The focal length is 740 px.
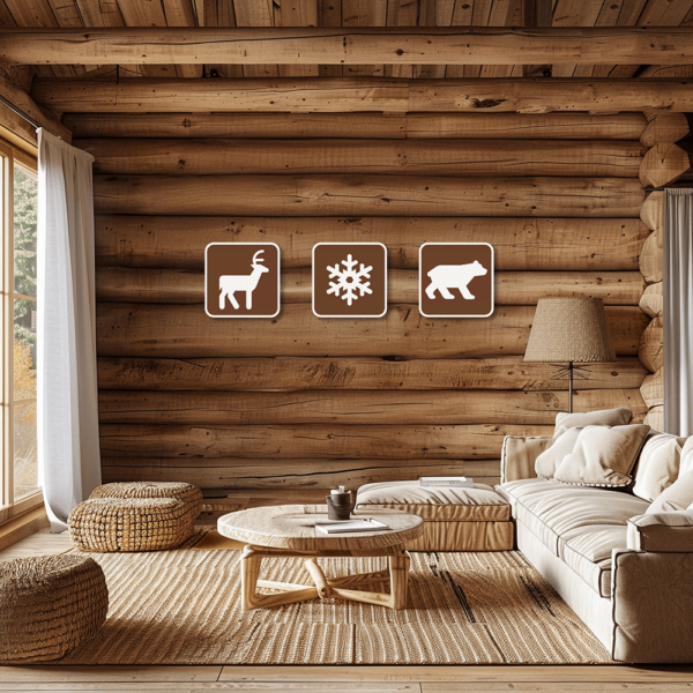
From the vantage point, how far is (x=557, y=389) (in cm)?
567

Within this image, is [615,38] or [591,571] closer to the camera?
[591,571]

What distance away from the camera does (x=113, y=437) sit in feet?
18.7

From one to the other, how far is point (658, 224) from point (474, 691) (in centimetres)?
409

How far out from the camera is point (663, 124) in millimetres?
5441

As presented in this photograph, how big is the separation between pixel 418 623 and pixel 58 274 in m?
3.32

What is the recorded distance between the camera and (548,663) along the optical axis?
2748 millimetres

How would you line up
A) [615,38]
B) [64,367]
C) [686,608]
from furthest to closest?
[64,367], [615,38], [686,608]

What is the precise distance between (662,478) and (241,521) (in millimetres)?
2145

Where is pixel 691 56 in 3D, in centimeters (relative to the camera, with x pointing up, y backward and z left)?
(167, -424, -198)

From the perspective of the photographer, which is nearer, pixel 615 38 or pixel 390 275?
pixel 615 38

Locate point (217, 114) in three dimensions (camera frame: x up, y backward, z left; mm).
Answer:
(1767, -5637, 983)

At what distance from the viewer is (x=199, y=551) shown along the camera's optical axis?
441 cm

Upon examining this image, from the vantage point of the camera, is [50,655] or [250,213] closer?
[50,655]

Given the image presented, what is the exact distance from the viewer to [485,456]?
5.70 metres

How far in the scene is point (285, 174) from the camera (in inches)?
223

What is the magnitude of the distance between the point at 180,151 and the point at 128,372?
1731 mm

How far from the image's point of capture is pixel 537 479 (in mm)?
4570

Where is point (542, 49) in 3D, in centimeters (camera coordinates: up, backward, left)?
(168, -417, -110)

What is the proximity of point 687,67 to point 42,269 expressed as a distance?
462cm

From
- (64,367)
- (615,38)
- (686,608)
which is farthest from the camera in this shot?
(64,367)

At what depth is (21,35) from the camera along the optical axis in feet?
13.8

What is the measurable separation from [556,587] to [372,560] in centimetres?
106
